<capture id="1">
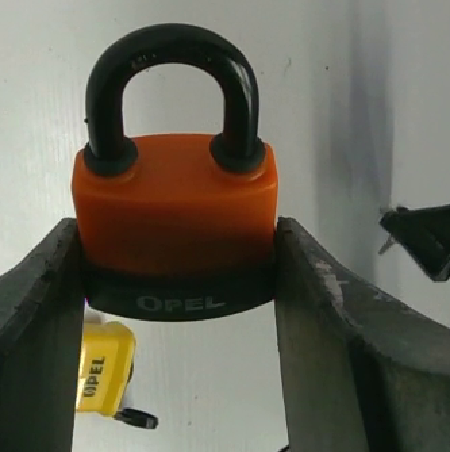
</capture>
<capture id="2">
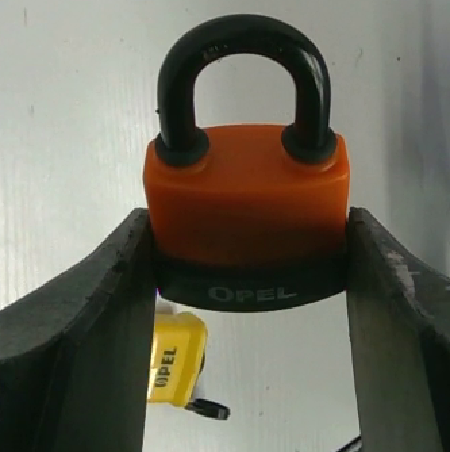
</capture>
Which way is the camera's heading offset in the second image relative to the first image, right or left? left
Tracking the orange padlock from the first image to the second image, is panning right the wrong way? no
